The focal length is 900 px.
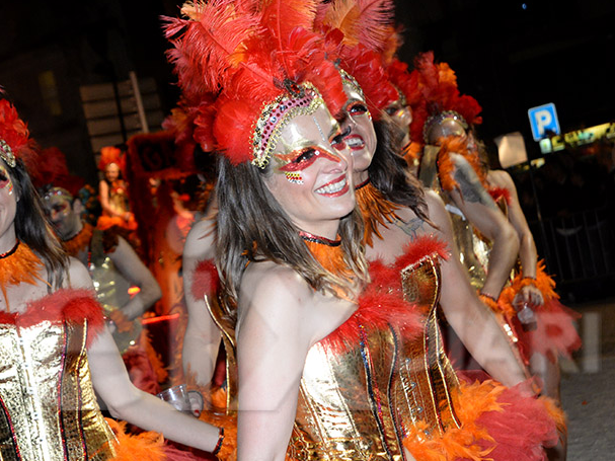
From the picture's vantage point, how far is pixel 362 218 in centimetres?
239

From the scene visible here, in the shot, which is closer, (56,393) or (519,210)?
(56,393)

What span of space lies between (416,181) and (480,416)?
0.79 m

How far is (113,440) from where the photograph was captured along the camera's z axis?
294cm

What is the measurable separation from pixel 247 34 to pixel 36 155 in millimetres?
1454

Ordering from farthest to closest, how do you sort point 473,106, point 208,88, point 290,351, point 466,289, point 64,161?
1. point 64,161
2. point 473,106
3. point 466,289
4. point 208,88
5. point 290,351

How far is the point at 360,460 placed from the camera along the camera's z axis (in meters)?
2.12

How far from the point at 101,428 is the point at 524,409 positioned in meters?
1.34

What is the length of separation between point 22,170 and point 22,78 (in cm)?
306

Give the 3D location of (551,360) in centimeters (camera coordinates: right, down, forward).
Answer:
(132, 70, 487)

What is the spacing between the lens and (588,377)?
6.18 metres

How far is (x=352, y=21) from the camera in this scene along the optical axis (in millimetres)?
2931

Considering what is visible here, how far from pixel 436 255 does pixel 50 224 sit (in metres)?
1.45

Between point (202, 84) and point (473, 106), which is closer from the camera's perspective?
point (202, 84)

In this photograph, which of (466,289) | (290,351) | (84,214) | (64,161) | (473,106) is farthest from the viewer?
(84,214)

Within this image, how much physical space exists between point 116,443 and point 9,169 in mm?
985

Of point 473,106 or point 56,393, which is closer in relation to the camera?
point 56,393

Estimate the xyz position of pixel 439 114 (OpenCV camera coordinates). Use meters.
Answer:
(0.74, -0.65, 5.08)

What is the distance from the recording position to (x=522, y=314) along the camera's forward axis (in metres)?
4.81

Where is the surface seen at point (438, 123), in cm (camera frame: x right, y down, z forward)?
(74, -60, 509)

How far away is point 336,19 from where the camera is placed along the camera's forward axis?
9.58ft

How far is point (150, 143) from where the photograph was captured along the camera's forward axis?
8.23 metres

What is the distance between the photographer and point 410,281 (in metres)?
2.44
